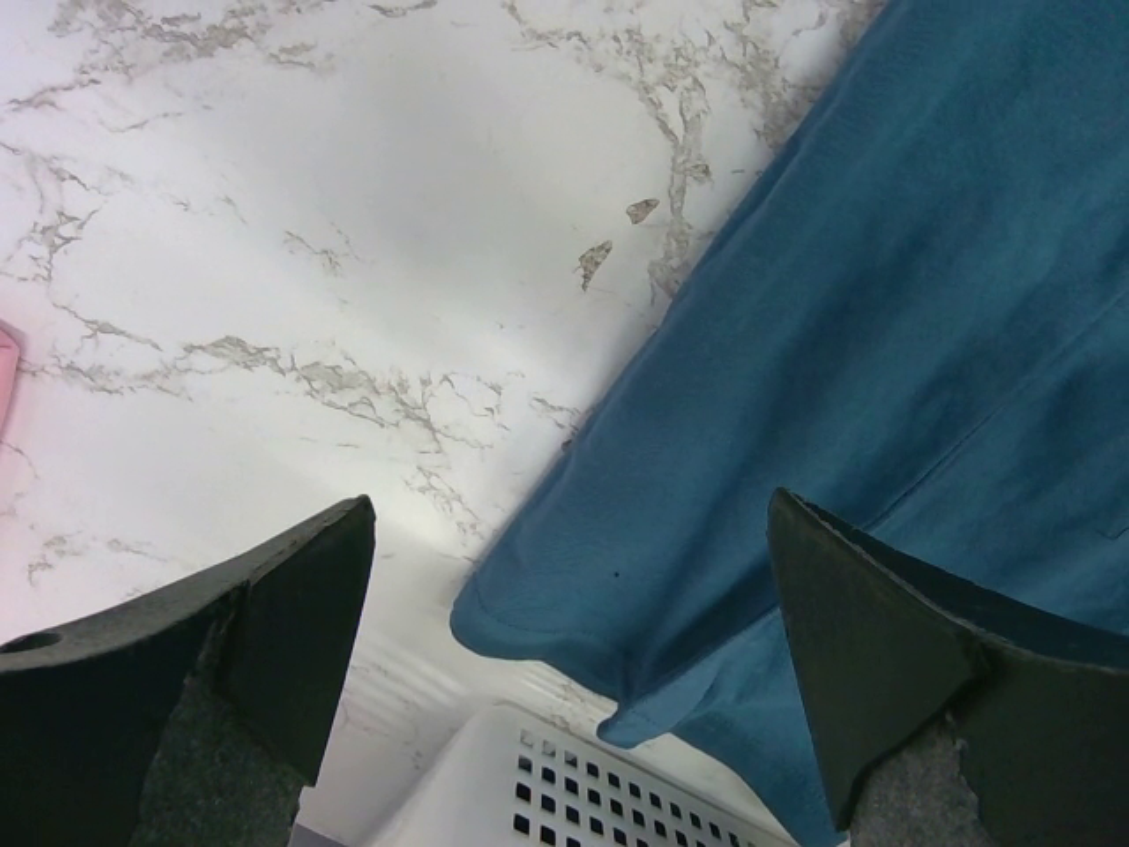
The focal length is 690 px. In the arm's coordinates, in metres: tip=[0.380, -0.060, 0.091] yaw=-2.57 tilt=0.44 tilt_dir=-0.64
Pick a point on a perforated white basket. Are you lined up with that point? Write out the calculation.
Perforated white basket: at (519, 784)
Going straight down, the gripper lands at: (608, 381)
Error right in the picture ~ -0.027 m
Error up in the picture ~ -0.148 m
Picture right, in the arm's axes = (cos(yaw), sin(yaw)) = (cos(-2.57), sin(-2.57)) = (-0.841, -0.541)
Picture up, in the arm's axes = (-sin(yaw), cos(yaw)) = (0.541, -0.841)
Move = error right * picture right + error up * picture up = -0.027 * (-0.841, -0.541) + (-0.148) * (0.541, -0.841) = (-0.057, 0.139) m
Goal = tip + move = (0.380, -0.060) + (-0.057, 0.139) = (0.323, 0.079) m
Length of the move = sqrt((-0.057)**2 + 0.139**2) = 0.150 m
Lined up (within 0.02 m)? 0.150 >= 0.02, so no
